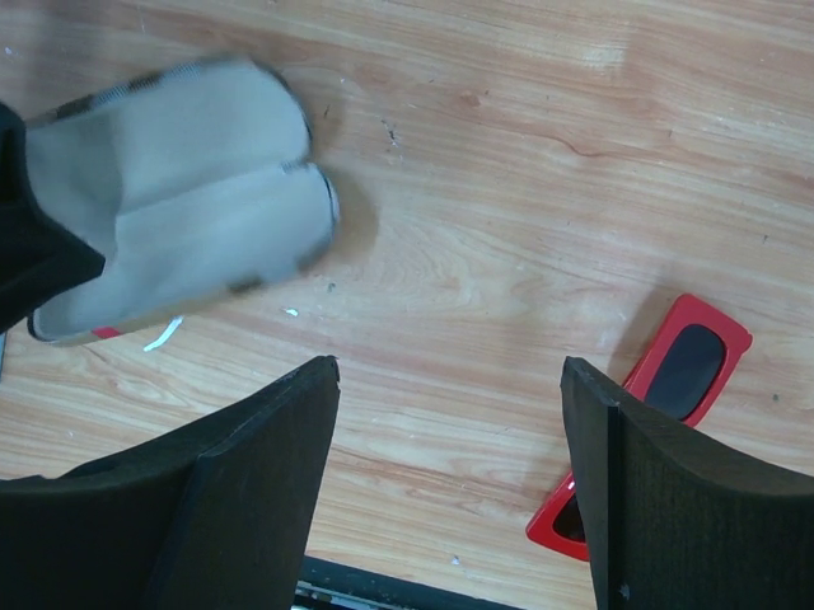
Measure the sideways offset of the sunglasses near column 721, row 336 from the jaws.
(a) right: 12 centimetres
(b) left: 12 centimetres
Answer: (a)
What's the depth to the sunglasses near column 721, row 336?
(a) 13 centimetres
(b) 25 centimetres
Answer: (b)
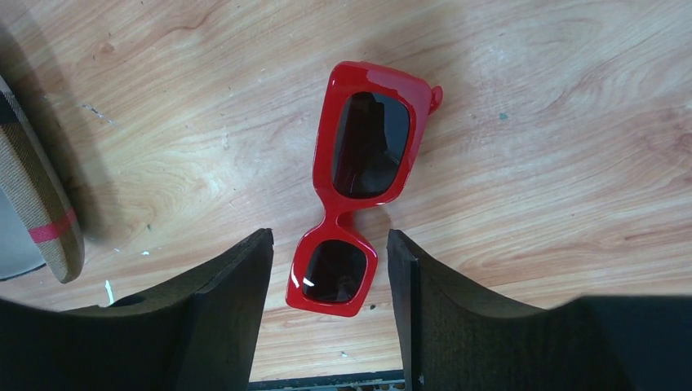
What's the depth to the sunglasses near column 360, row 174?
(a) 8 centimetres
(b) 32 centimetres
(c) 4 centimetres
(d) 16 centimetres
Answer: (d)
